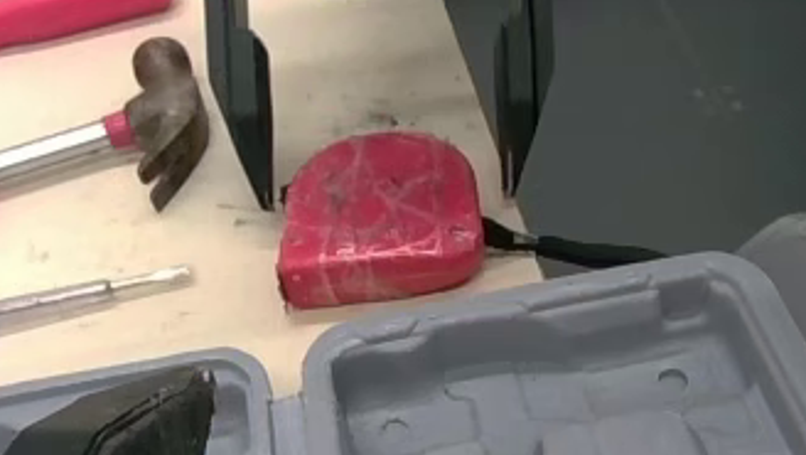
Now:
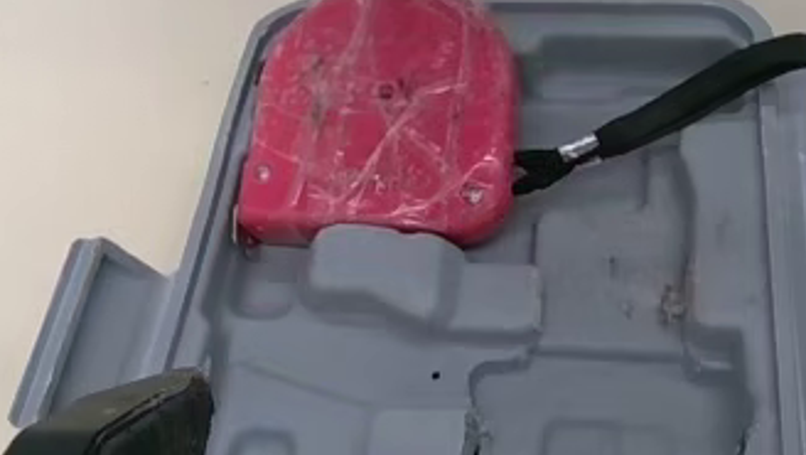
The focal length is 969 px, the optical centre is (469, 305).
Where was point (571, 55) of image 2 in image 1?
hidden
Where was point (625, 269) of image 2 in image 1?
out of view
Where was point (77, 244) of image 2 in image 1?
out of view
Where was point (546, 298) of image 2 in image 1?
out of view
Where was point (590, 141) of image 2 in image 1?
out of view
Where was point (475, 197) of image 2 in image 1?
out of view
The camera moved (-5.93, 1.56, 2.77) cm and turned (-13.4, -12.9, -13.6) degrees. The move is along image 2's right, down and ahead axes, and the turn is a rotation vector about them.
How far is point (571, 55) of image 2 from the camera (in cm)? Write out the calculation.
Same point in image 1: hidden, so can't triangulate
Depth ≈ 22.5 cm
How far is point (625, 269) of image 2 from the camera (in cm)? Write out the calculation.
Same point in image 1: out of view, so can't triangulate
Depth ≈ 20.0 cm
